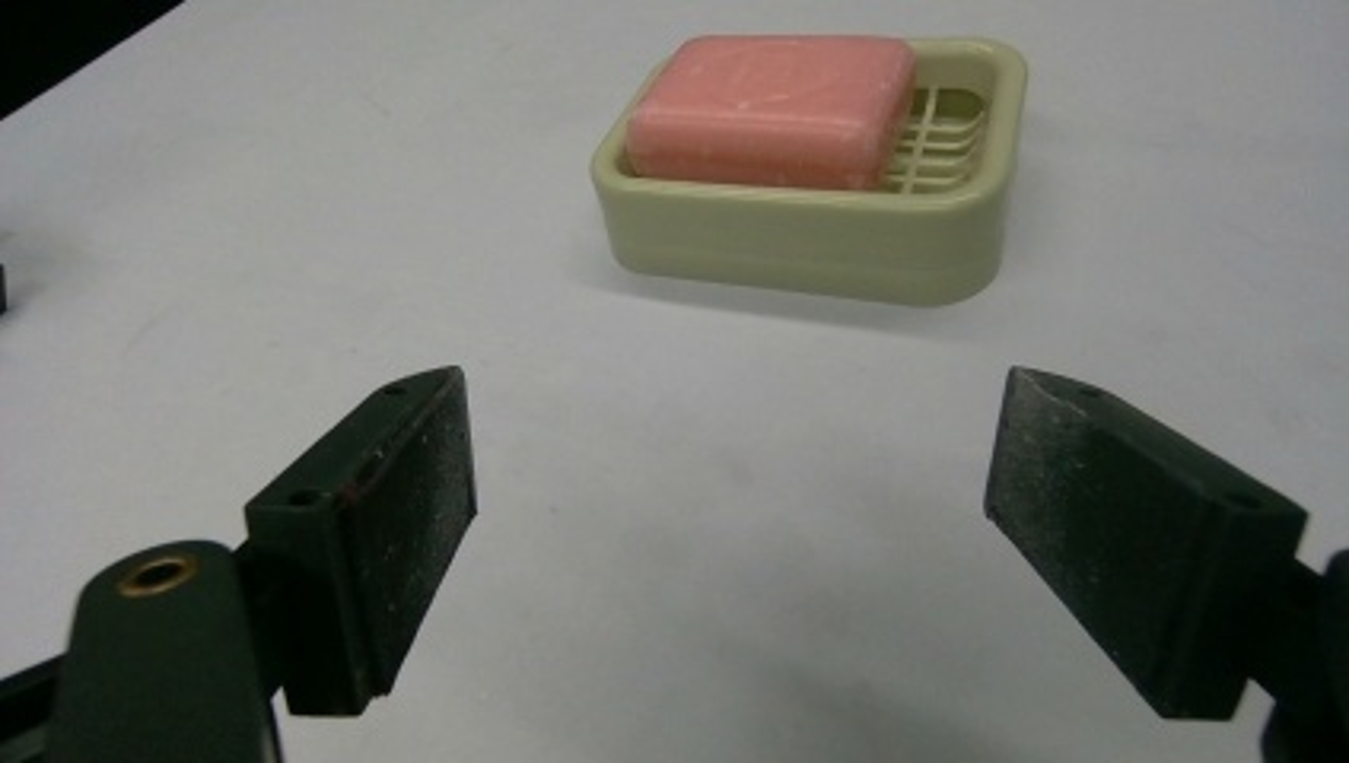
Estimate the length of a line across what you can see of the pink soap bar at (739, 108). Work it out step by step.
Actual size: about 7.6 cm
Opposite edges: (641, 104), (905, 115)
Size in the image = sqrt((905 - 641)^2 + (115 - 104)^2) = 264 px
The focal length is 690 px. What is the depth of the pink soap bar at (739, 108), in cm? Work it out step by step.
Depth = focal length * actual size / size in the image = 690 * 7.6 / 264 = 19.9 cm
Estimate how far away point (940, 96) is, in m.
0.22
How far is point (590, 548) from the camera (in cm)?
17.0
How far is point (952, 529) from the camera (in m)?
0.15
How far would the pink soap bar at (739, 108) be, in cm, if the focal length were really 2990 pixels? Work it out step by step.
Depth = focal length * actual size / size in the image = 2990 * 7.6 / 264 = 86.1 cm
